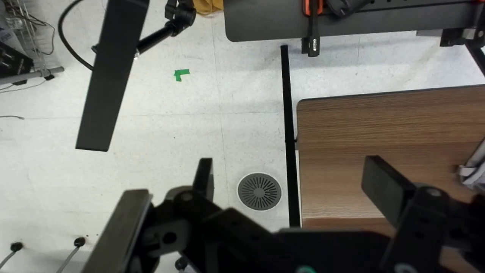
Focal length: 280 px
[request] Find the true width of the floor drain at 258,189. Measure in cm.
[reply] 25.0
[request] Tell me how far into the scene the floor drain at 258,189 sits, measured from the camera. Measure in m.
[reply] 1.593
